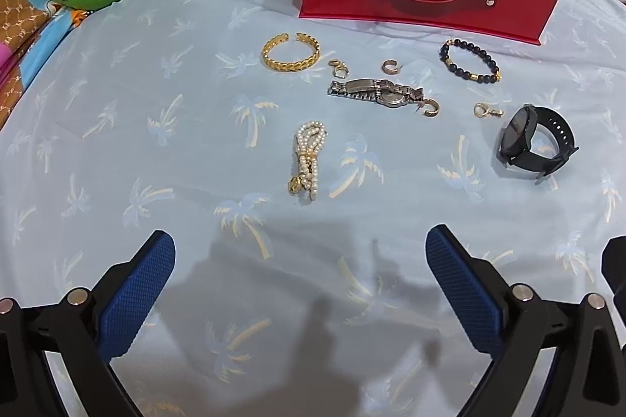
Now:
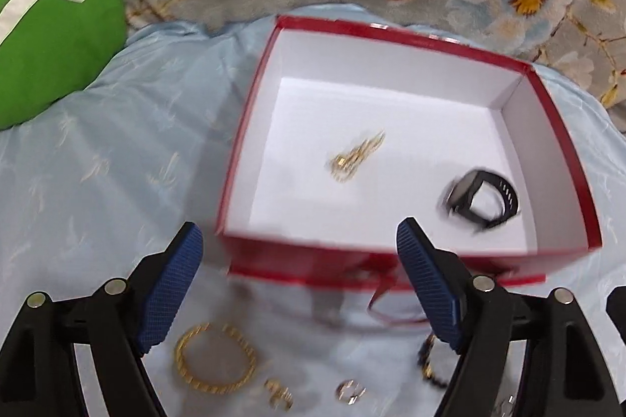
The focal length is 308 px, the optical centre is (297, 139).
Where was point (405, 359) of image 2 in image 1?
[430, 53]
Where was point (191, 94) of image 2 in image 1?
out of view
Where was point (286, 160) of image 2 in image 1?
out of view
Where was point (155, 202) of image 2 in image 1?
out of view
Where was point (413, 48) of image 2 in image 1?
out of view
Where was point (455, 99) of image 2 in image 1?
out of view
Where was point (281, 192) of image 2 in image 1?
out of view
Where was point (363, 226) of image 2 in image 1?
out of view
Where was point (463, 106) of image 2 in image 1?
out of view
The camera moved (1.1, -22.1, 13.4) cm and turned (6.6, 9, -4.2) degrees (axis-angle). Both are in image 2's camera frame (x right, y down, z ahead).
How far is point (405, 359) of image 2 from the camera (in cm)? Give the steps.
Match in image 1: (430, 53)
Lens distortion: too large to triangulate
Depth by eye ≈ 18.7 cm
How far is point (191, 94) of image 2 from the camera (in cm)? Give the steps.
Match in image 1: out of view, so can't triangulate
Depth by eye ≈ 34.8 cm
